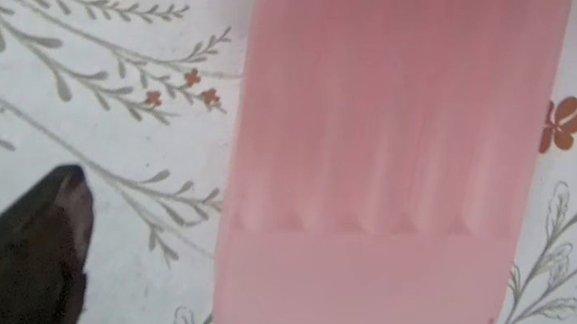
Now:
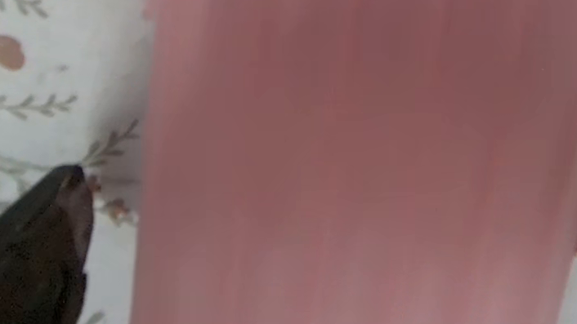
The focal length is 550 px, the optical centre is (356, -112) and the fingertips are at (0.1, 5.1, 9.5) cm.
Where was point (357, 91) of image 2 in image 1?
[390, 11]
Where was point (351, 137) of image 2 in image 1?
[384, 46]
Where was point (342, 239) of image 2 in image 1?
[375, 127]
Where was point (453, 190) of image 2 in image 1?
[455, 92]
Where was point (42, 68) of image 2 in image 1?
out of view
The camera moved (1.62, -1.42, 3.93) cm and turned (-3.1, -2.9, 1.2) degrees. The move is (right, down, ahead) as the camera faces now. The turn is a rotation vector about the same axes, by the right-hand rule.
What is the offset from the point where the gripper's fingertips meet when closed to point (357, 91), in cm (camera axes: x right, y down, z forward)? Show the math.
Match in image 1: (390, 11)
Lens distortion: small
Without the rotation = (390, 11) rotated by (3.1, 2.9, -1.2) degrees = (420, -20)
Disparity in y = -20 − 91 = -111 px
Pixels from centre = -20 − (-112) = 92 px
Depth = (focal length × move down − pixels from centre × move ahead) ÷ disparity = (550 × (-1.42) − 92 × 3.93) ÷ (-111) = (-781 − 361.56) ÷ (-111) = -1142.56 ÷ (-111) = 10.3 cm
Right of the camera ≈ 0.0 cm
Down from the camera ≈ 3.6 cm
From the fingertips = (right, down, depth) − fingertips = (0.0, 3.6, 10.3) − (0.1, 5.1, 9.5) = (-0.1, -1.5, 0.8) cm
Is that point where the fingertips would close? maybe
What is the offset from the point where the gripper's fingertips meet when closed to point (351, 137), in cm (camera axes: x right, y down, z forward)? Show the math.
Match in image 1: (384, 46)
Lens distortion: small
Without the rotation = (384, 46) rotated by (3.1, 2.9, -1.2) degrees = (414, 14)
Disparity in y = 14 − 137 = -123 px
Pixels from centre = 14 − (-112) = 126 px
Depth = (focal length × move down − pixels from centre × move ahead) ÷ disparity = (550 × (-1.42) − 126 × 3.93) ÷ (-123) = (-781 − 495.18) ÷ (-123) = -1276.18 ÷ (-123) = 10.4 cm
Right of the camera ≈ -0.1 cm
Down from the camera ≈ 4.4 cm
From the fingertips = (right, down, depth) − fingertips = (-0.1, 4.4, 10.4) − (0.1, 5.1, 9.5) = (-0.2, -0.7, 0.9) cm
Is that point where the fingertips would close? maybe
